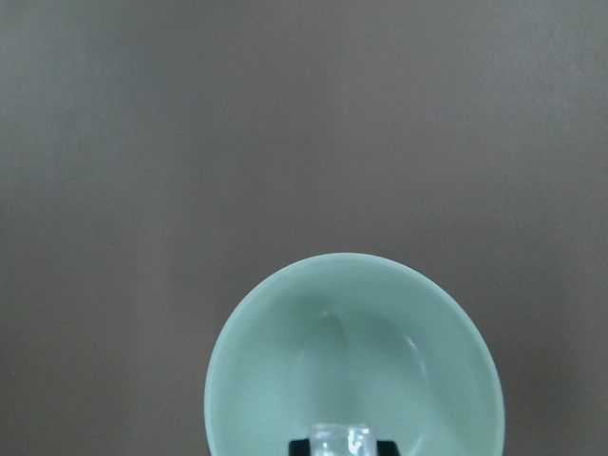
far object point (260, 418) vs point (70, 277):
point (70, 277)
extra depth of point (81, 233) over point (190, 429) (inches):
2
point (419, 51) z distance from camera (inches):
11
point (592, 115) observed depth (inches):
10
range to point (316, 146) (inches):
12
